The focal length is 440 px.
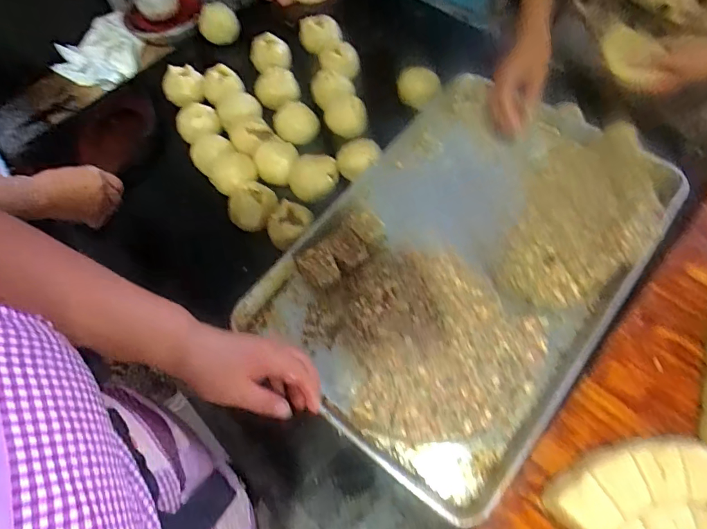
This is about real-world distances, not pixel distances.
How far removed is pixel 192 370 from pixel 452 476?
0.34 m

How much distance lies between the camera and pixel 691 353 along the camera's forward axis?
55.3cm

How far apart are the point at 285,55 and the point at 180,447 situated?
0.73 metres

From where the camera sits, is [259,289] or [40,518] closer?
[40,518]

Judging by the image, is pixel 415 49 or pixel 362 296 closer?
pixel 362 296

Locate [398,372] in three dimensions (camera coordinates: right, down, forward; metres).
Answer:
(0.056, 0.133, 0.540)

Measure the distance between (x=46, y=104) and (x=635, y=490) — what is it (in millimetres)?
1175

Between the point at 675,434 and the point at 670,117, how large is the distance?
0.55m

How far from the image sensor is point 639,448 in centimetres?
47.4

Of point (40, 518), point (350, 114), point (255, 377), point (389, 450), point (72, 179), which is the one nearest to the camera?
point (40, 518)

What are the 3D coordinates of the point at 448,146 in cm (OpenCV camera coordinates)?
(17.1, -21.2, 78.8)

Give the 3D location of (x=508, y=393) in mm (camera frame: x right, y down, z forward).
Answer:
(187, 155, 528)

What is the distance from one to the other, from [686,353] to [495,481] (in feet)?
0.97

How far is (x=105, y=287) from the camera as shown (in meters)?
0.37

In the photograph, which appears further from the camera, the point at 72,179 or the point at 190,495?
the point at 72,179

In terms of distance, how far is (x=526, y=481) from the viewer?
49.4cm

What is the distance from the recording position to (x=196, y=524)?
33.5cm

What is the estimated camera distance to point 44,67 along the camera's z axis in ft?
3.03

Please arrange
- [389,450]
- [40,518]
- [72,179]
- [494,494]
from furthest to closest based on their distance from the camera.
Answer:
[72,179] > [389,450] > [494,494] > [40,518]

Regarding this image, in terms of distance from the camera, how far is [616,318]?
0.57m

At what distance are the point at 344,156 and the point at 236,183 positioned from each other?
0.18 metres

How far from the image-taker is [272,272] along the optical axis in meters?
0.63

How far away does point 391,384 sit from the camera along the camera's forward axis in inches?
21.21
